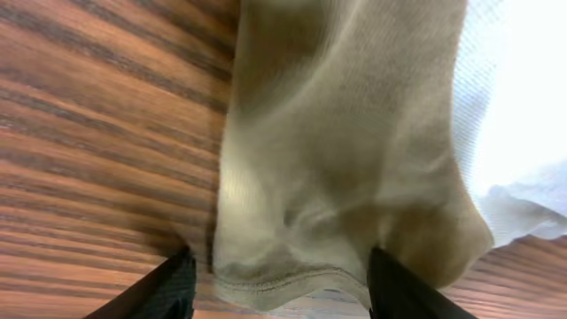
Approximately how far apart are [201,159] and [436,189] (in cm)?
7.3

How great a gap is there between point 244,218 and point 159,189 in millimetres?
26

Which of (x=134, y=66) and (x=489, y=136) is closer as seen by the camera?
(x=134, y=66)

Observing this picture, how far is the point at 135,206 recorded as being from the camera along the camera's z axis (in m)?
0.078

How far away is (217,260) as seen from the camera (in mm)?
98

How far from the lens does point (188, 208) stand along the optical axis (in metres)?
0.082

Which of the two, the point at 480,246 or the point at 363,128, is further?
the point at 480,246

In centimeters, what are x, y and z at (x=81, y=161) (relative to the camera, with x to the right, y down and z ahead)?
(-4.7, 0.0, 6.6)

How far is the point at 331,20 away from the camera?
0.053 metres

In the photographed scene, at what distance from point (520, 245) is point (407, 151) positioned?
0.357ft

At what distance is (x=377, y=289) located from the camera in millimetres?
85

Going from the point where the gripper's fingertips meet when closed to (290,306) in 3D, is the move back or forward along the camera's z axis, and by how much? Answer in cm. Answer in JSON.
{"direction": "forward", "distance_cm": 4.1}

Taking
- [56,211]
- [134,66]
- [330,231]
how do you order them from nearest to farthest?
[134,66]
[56,211]
[330,231]

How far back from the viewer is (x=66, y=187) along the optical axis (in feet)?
0.230

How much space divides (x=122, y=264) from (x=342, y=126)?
8.4 cm

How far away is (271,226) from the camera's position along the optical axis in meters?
0.090

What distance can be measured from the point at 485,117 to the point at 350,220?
4.9cm

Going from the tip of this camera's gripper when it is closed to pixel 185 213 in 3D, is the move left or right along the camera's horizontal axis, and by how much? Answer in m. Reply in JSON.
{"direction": "left", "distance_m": 0.028}

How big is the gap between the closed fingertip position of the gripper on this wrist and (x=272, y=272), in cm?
1.5

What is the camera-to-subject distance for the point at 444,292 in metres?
0.164

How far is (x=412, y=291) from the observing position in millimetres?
65

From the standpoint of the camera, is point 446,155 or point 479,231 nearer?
point 446,155

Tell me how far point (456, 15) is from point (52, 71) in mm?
78

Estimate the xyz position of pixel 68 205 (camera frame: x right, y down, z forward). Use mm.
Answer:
(-56, 12, 74)

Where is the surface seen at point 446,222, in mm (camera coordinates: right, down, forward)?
(59, 23, 104)

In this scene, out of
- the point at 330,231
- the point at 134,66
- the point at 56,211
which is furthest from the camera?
the point at 330,231

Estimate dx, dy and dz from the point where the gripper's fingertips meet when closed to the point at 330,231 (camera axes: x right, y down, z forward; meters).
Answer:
(0.016, -0.010, 0.002)
